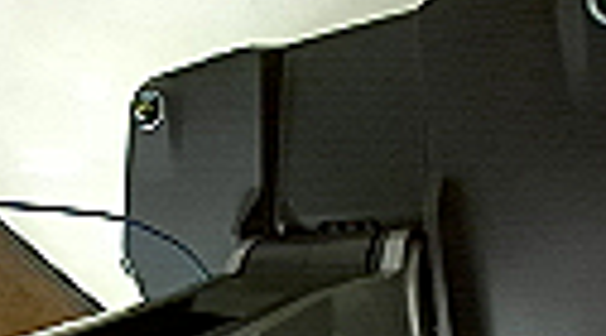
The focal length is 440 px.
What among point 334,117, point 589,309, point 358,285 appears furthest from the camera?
point 334,117

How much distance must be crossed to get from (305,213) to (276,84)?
0.548ft

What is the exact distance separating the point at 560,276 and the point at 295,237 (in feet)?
0.745

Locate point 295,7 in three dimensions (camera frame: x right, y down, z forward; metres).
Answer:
(-0.012, -0.299, 0.808)

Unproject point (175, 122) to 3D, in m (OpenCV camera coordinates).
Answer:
(-0.165, -0.060, 0.578)

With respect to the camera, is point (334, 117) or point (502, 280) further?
point (334, 117)

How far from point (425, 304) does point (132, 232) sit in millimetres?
409

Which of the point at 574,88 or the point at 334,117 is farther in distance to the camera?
the point at 334,117

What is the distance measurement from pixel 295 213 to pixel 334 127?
11.0 centimetres

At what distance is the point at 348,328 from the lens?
277 millimetres

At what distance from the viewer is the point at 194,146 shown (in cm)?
55.8

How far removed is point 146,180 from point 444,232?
0.396m

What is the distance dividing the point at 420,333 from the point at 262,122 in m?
0.295

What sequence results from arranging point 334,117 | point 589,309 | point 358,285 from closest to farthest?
point 358,285 < point 589,309 < point 334,117

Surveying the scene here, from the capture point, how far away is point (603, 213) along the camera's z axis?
34.5 cm

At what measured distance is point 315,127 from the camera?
518 millimetres

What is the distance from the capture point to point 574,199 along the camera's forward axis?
35.4 centimetres

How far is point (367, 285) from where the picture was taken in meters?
0.298

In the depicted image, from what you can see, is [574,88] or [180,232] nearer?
[574,88]

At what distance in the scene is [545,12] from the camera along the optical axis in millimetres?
380

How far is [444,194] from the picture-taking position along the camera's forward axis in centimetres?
39.1

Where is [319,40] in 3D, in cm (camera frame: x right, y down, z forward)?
(2.2, -16.0, 54.4)

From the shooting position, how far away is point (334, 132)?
50.3 cm
